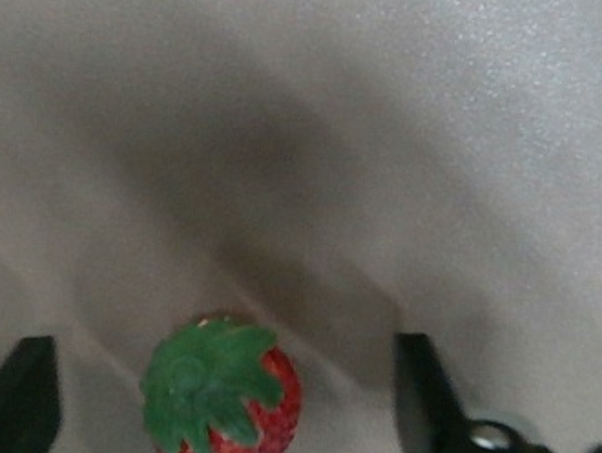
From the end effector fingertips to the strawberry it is 3 centimetres.
